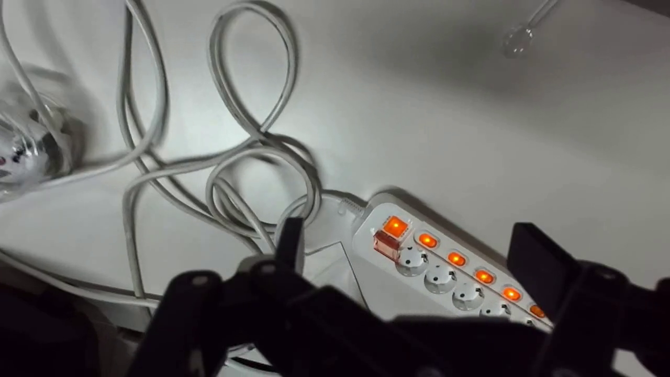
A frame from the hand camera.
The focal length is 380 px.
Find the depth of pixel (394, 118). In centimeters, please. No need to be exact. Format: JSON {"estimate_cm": 43}
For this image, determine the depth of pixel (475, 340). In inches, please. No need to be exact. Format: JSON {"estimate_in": 4}
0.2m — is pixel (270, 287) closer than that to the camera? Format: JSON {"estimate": true}
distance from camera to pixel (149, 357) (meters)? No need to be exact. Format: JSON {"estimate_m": 0.08}
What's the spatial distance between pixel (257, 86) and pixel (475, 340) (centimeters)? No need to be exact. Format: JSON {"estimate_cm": 38}
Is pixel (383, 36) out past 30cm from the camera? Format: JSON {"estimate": true}
